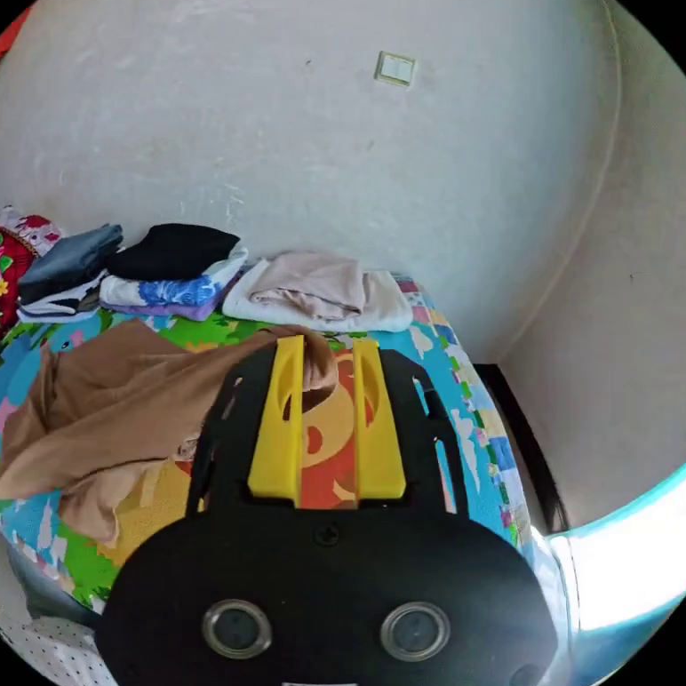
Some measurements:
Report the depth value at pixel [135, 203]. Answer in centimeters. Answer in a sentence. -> From the lens, pixel [135, 203] is about 63.3 cm away.
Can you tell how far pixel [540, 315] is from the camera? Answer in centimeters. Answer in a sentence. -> The scene depth at pixel [540, 315] is 125.3 cm.
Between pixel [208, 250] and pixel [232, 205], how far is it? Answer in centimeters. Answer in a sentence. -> In the real scene, pixel [232, 205] and pixel [208, 250] are separated by 27.1 cm, point to point.
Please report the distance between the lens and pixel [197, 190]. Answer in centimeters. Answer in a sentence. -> Pixel [197, 190] sits 66.7 cm from the camera.
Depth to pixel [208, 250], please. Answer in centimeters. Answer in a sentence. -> Looking through the camera, pixel [208, 250] is about 57.6 cm away.
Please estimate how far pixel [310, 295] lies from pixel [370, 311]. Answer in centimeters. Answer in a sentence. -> Pixel [370, 311] lies at a distance from pixel [310, 295] of about 15.8 cm.
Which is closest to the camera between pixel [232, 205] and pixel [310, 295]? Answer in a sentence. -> Of pixel [232, 205] and pixel [310, 295], the camera is closer to pixel [310, 295].
